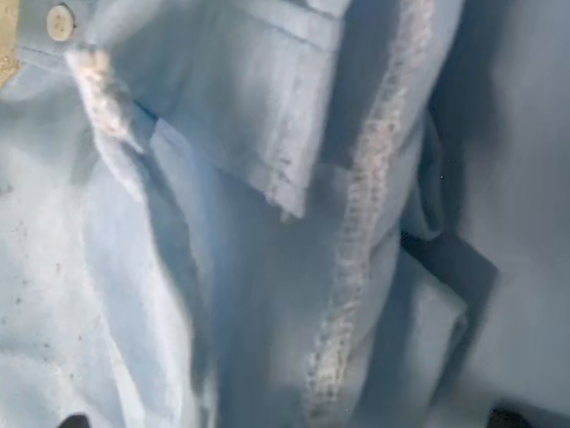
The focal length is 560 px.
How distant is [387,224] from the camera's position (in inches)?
3.49

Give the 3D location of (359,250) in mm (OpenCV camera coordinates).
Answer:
(12, 5, 89)

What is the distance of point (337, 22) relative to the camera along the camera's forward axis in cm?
7.6

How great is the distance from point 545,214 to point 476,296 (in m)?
0.018

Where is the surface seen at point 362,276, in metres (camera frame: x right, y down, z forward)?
(0.012, 0.009, 0.090)

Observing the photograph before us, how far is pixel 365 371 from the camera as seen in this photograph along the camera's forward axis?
0.316 feet

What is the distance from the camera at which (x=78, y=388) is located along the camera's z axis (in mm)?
171

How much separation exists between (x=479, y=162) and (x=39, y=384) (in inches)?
5.86

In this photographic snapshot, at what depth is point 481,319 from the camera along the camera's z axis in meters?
0.099

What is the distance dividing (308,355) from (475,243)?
3.3cm

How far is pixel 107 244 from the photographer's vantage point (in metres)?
0.149

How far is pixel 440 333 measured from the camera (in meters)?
0.100

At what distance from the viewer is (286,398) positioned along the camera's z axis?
0.324ft

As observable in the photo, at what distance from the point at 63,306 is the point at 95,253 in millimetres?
32

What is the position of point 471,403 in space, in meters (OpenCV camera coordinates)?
(0.033, 0.030, 0.104)

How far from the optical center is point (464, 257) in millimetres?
99

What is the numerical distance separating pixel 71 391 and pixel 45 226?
0.152ft

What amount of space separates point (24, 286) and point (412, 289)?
0.446 feet
